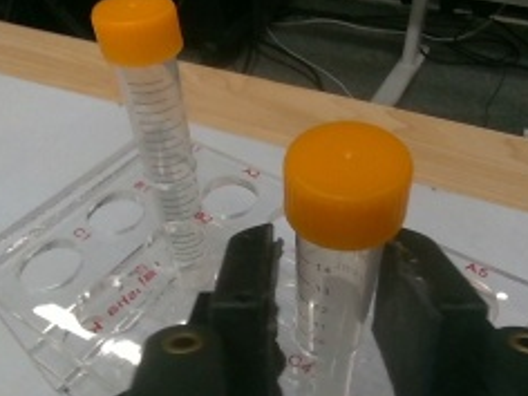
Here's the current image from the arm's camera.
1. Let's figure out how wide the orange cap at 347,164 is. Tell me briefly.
Looks like 1.6 centimetres.
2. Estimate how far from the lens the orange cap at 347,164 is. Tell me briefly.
The camera is 6.4 centimetres from the orange cap at 347,164.
